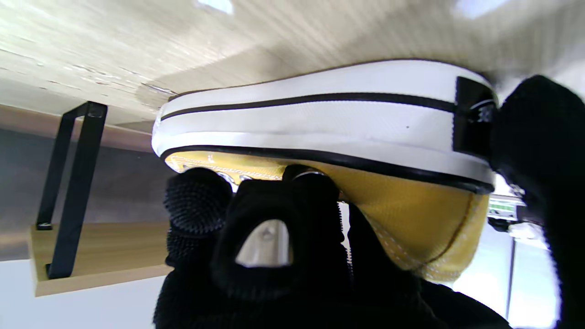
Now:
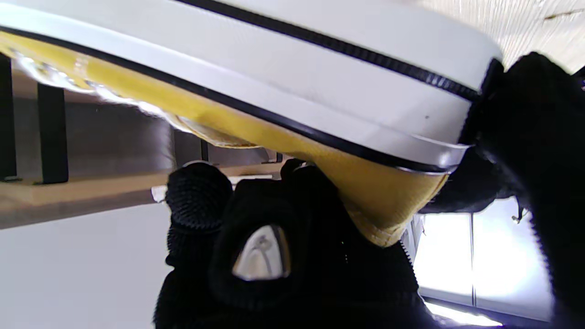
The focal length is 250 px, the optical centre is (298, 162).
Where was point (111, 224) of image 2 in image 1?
hidden
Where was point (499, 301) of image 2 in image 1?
out of view
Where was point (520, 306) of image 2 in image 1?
out of view
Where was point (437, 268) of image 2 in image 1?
out of view
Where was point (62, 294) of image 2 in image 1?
out of view
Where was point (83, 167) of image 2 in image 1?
[112, 207]
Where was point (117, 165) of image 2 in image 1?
[142, 208]
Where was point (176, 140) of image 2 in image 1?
hidden
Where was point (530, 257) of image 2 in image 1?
out of view
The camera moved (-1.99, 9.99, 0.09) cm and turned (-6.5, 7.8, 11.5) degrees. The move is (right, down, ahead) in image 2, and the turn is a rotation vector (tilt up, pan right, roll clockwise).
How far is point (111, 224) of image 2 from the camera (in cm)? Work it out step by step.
Match in image 1: hidden, so can't triangulate
Estimated depth ≈ 43.0 cm
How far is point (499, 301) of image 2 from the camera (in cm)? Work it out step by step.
Match in image 1: out of view, so can't triangulate
Estimated depth ≈ 285.4 cm
